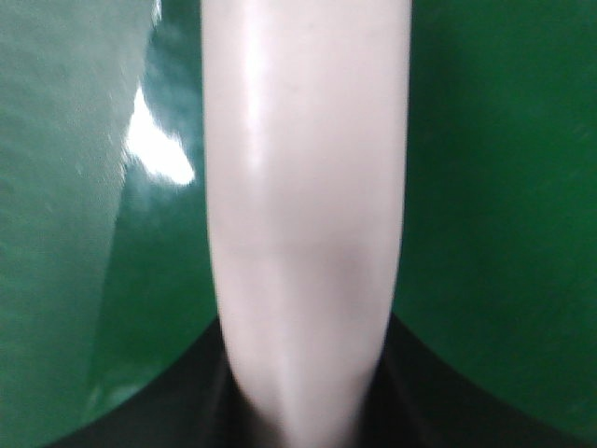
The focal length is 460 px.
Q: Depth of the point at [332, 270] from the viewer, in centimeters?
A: 8.3 cm.
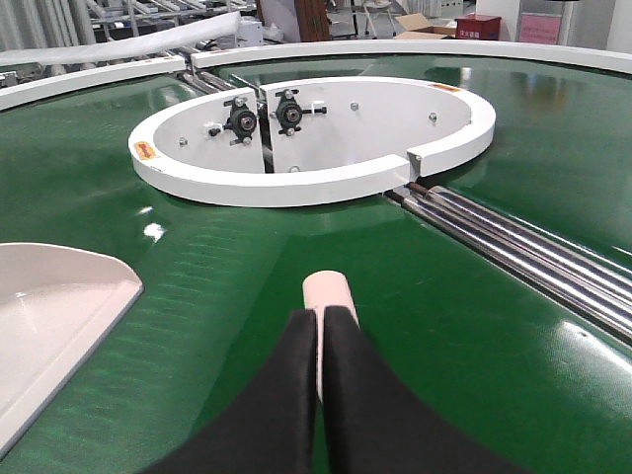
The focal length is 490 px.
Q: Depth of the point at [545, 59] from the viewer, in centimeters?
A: 138.6 cm.
